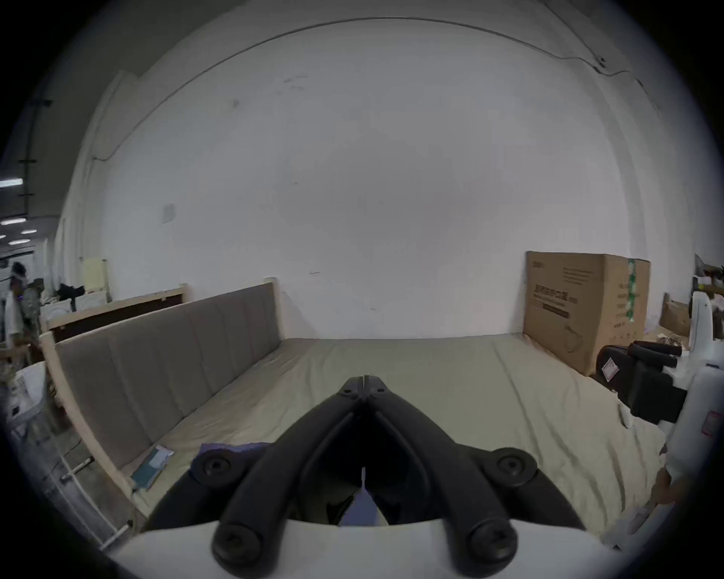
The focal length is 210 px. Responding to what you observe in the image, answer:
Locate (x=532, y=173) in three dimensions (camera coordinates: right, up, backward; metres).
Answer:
(1.064, 0.734, -0.927)

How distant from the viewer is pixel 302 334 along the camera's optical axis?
125.4cm

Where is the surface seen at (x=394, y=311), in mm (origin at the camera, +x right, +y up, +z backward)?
(180, -116, -1169)

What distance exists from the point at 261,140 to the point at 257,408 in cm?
149.7

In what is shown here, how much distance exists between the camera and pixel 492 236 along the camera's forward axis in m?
1.040

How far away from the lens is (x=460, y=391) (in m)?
0.635

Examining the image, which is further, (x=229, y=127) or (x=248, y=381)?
(x=229, y=127)

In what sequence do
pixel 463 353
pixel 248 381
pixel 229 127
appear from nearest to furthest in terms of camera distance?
1. pixel 248 381
2. pixel 463 353
3. pixel 229 127

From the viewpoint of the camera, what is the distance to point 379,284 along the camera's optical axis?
115.7 centimetres

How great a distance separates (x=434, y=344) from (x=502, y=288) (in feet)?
1.732

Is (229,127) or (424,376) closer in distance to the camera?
(424,376)

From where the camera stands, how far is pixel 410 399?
2.069 feet

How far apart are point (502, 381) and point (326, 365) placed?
724mm

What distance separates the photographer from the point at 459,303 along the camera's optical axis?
1.119 metres

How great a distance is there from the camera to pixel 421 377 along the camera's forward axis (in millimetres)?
759

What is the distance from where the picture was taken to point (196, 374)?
559 mm

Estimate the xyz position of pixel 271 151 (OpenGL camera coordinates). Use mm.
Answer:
(-573, 875, -1091)

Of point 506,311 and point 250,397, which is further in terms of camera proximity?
point 506,311

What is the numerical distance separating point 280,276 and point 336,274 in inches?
13.52

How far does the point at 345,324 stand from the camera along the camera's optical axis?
1.215 metres

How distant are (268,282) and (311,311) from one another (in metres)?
0.322

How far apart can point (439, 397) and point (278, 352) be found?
813mm

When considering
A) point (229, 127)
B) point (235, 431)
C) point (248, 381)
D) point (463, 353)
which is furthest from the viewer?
point (229, 127)
